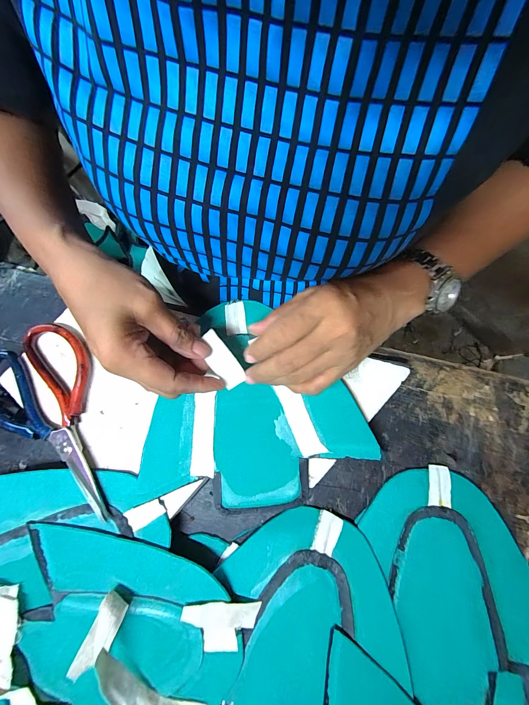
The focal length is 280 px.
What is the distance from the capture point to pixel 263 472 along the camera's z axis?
254mm

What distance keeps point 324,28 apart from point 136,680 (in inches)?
17.11

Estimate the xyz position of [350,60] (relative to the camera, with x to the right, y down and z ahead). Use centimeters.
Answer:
(3.7, -12.5, 11.9)

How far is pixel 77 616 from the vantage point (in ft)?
0.773

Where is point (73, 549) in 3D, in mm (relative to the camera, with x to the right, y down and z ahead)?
(-167, 173, 245)

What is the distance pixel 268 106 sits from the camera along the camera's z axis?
0.463 feet

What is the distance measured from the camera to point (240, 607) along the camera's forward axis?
0.238 meters

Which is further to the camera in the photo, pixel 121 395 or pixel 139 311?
pixel 121 395

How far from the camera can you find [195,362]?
0.228 meters

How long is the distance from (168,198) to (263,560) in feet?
0.990

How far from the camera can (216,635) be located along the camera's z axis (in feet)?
0.771

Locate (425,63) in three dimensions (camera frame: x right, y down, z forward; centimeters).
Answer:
(6.9, -12.4, 11.9)

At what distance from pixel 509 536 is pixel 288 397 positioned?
23.8 centimetres

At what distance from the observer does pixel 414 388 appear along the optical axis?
0.282 meters

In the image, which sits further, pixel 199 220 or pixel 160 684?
pixel 160 684

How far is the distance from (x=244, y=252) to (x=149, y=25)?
112mm

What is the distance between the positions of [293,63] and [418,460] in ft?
1.022

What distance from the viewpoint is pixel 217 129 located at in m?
0.152

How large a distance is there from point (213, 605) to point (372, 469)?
0.602ft

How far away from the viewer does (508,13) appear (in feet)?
0.351

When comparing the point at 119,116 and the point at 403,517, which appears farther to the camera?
the point at 403,517
